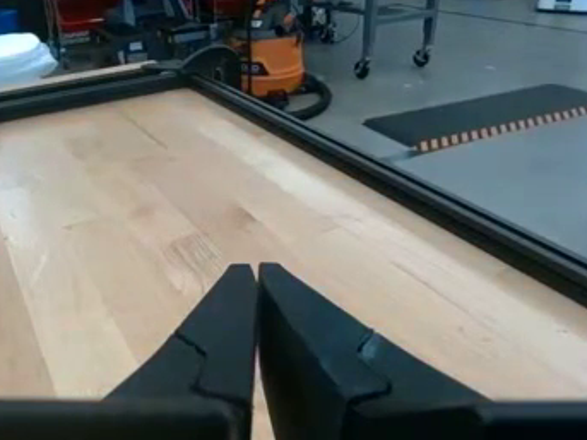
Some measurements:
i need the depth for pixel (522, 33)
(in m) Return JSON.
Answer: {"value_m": 5.05}
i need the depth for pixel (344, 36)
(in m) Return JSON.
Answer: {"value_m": 4.84}
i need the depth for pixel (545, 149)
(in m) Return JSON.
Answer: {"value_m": 2.88}
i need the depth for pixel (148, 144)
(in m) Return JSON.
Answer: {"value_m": 0.58}
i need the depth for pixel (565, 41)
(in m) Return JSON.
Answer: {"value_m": 4.78}
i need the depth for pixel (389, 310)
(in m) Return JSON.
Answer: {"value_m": 0.36}
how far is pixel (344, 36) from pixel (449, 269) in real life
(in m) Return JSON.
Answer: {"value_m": 4.74}
